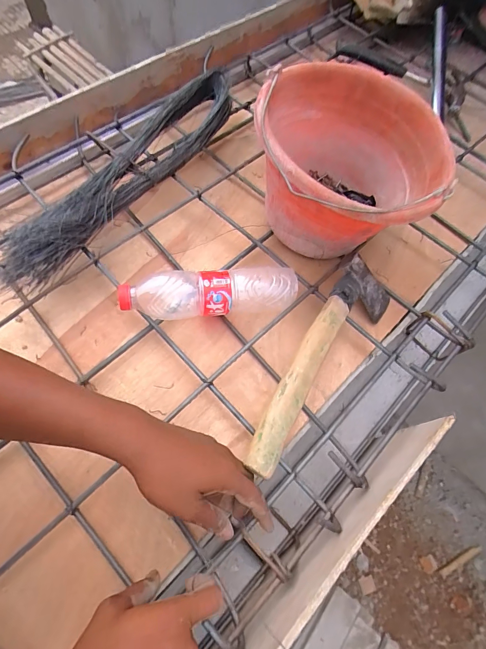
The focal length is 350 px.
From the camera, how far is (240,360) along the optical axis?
482mm

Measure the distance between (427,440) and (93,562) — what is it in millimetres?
375

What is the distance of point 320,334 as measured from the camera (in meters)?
0.430

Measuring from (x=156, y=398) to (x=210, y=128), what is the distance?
439 mm

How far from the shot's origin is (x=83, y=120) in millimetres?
634

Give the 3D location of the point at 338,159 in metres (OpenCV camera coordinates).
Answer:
(0.148, -0.256, 0.548)

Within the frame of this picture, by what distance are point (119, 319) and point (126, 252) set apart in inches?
4.66

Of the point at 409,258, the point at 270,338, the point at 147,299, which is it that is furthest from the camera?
the point at 409,258

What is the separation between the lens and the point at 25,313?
0.489 metres

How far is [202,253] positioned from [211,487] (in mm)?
358

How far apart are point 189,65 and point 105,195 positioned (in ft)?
1.171

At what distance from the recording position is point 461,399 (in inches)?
98.57

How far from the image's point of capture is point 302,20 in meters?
0.772

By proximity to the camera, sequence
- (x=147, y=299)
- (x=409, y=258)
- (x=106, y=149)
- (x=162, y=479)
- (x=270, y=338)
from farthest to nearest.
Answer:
1. (x=106, y=149)
2. (x=409, y=258)
3. (x=270, y=338)
4. (x=147, y=299)
5. (x=162, y=479)

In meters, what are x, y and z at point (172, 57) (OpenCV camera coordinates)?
(-0.130, -0.490, 0.649)

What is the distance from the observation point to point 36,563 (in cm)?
36.9

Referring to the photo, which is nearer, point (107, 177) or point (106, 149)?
point (107, 177)

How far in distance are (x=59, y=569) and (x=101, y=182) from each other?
486mm

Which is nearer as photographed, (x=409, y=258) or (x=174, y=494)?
(x=174, y=494)

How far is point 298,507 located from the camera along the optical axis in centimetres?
45.9

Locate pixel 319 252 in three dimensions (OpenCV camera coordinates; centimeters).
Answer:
(11.1, -10.4, 51.1)

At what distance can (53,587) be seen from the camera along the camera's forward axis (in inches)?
14.40
